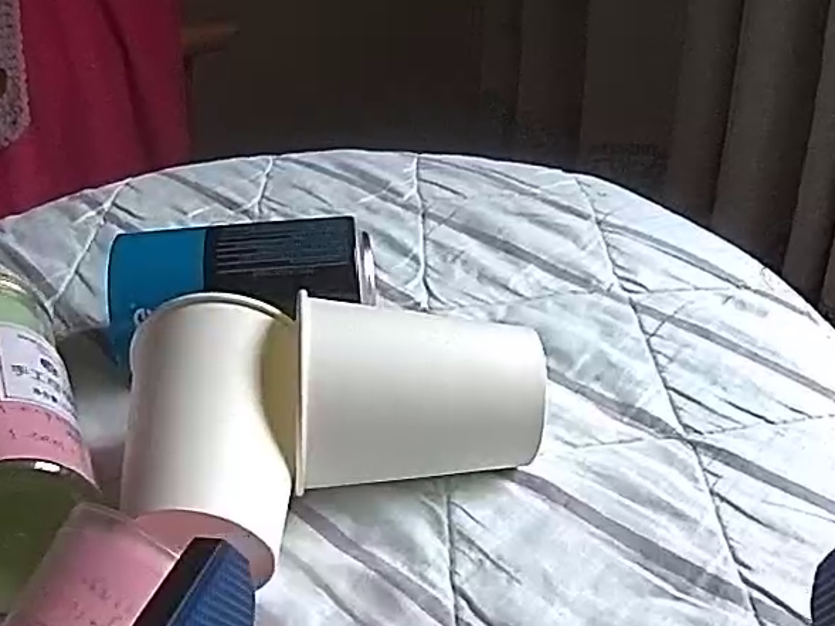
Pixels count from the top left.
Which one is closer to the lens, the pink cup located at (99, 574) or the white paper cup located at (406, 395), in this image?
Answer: Going with the pink cup.
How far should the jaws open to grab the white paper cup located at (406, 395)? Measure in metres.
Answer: I'd say 0.058m.
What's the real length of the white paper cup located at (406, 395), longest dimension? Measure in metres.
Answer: I'd say 0.086m.
